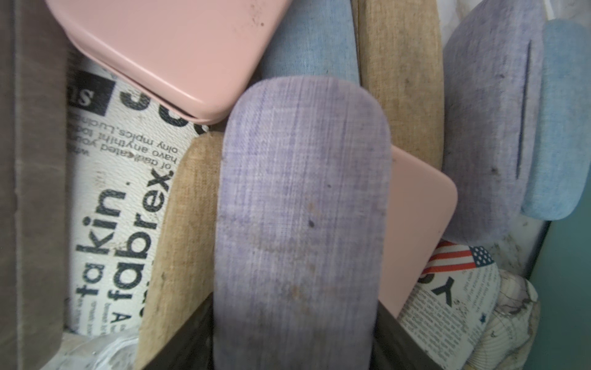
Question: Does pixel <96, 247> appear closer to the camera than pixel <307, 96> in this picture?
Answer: no

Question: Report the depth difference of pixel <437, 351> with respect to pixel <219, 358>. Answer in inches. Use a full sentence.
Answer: Seen from the camera, pixel <437, 351> lies further off than pixel <219, 358> by about 2.8 inches.

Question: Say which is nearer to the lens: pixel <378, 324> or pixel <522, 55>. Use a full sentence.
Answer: Of pixel <378, 324> and pixel <522, 55>, the shallower in depth is pixel <378, 324>.

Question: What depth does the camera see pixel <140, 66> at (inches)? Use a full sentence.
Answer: The depth at pixel <140, 66> is 3.0 inches.

